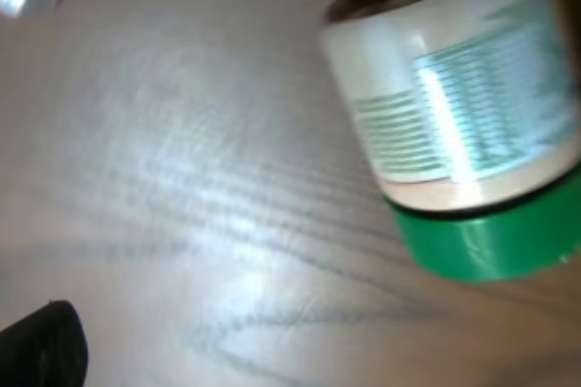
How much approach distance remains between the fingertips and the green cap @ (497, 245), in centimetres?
6.3 cm

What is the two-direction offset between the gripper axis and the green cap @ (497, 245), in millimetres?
right: 42 mm, down: 26 mm

